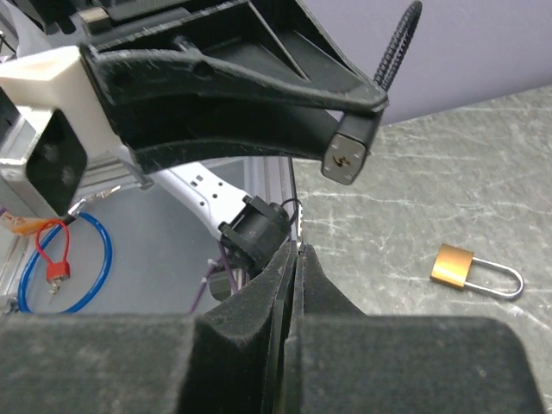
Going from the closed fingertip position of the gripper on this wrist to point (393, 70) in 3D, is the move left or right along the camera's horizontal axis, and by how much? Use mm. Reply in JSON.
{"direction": "right", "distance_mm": 52}

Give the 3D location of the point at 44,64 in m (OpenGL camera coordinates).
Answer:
(-0.099, 0.062, -0.170)

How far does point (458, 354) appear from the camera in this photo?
0.030 meters

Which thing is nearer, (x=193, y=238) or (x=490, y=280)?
(x=490, y=280)

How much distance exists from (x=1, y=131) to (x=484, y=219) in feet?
1.864

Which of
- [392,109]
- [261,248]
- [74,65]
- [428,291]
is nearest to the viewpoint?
[74,65]

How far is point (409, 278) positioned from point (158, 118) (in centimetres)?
43.1

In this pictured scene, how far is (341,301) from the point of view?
0.087 m

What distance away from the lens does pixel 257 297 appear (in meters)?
0.090

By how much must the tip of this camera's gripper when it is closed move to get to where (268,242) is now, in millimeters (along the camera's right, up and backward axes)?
(-17, -27, -323)

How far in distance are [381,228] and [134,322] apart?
57.4 centimetres

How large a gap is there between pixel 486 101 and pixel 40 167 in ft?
2.400

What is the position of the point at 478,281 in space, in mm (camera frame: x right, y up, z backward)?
(277, -102, -486)

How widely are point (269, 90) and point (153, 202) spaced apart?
638 mm

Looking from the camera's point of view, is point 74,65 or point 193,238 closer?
point 74,65

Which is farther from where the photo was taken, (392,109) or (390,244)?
(392,109)

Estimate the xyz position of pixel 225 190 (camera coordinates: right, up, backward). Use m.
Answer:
(-0.063, 0.022, -0.488)

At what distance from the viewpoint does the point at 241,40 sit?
184 mm

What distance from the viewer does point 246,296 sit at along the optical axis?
0.302 feet

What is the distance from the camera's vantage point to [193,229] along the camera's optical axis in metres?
0.684

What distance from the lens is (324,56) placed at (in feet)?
0.591

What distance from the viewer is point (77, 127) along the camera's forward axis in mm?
194

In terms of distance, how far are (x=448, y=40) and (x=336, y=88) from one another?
56.7 centimetres

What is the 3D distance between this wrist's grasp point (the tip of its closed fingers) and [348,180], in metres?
0.053

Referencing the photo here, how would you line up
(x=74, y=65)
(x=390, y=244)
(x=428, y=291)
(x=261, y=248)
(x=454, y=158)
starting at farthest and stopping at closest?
(x=454, y=158) > (x=390, y=244) > (x=428, y=291) > (x=261, y=248) > (x=74, y=65)

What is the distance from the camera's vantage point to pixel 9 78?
0.168 m

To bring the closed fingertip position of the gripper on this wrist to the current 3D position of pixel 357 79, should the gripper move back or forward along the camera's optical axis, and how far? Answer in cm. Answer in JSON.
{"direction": "forward", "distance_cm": 2.2}
